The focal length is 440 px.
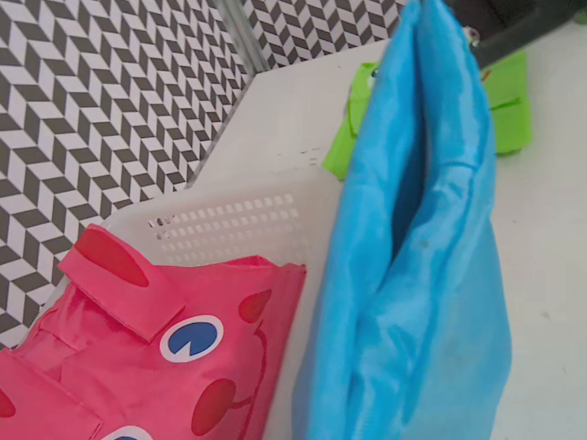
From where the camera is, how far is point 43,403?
0.269m

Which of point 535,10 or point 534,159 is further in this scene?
point 534,159

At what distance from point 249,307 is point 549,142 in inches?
12.07

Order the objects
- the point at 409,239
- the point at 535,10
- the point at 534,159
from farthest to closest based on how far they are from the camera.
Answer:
the point at 534,159
the point at 535,10
the point at 409,239

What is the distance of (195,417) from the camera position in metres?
0.265

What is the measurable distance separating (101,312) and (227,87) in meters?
0.552

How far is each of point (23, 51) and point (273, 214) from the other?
1.073 feet

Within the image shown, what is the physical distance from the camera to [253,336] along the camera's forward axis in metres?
0.302

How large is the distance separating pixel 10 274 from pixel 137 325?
22.1 cm

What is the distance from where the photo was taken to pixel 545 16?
18.9 centimetres

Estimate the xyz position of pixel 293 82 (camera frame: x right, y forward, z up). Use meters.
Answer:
(-0.001, 0.721, 0.210)

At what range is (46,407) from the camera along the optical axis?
0.879ft

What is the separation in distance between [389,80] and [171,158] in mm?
590

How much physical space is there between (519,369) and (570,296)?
0.064m

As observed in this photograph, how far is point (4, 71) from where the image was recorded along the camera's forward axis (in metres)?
0.441

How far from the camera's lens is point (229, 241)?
0.432m

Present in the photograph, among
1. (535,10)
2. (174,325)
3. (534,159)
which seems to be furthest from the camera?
(534,159)

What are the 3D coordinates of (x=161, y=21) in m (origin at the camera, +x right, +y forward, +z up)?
(-0.204, 0.660, 0.286)

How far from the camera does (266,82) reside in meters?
0.757

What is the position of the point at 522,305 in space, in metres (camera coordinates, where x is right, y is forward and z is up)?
(0.162, 0.324, -0.057)

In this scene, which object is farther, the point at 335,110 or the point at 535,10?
the point at 335,110

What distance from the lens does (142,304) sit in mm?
320
